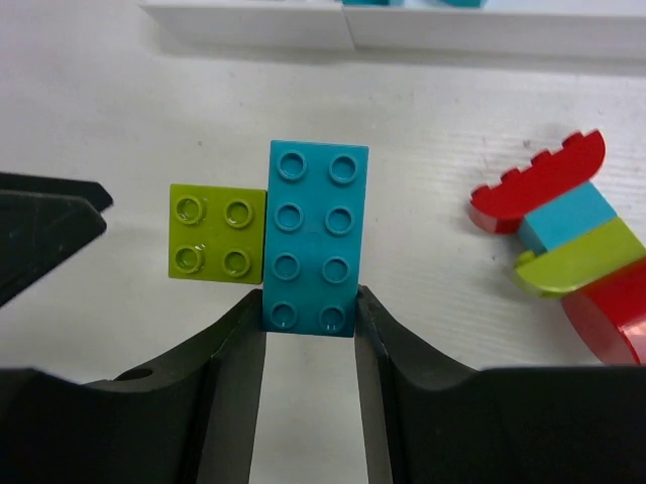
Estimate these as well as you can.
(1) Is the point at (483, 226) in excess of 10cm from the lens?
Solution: yes
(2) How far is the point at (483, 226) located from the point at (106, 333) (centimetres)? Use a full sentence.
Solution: The direct distance between the point at (483, 226) and the point at (106, 333) works out to 25.4cm.
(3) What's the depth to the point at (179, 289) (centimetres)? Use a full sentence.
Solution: The point at (179, 289) is at a depth of 26.1cm.
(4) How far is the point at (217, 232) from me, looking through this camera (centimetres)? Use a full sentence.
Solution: The point at (217, 232) lies at roughly 12.9cm from the camera.
